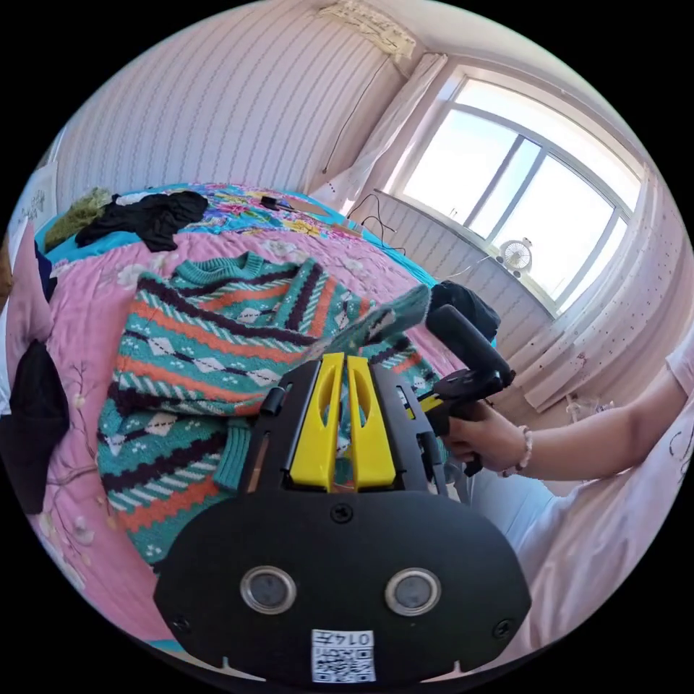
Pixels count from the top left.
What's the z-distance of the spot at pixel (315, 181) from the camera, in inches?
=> 69.6 in
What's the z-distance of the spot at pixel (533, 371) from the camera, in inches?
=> 53.7 in
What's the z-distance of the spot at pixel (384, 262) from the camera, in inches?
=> 42.6 in
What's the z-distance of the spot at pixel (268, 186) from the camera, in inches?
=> 60.2 in
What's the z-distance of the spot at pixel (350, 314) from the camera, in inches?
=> 20.0 in
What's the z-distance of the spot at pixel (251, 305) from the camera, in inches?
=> 16.5 in
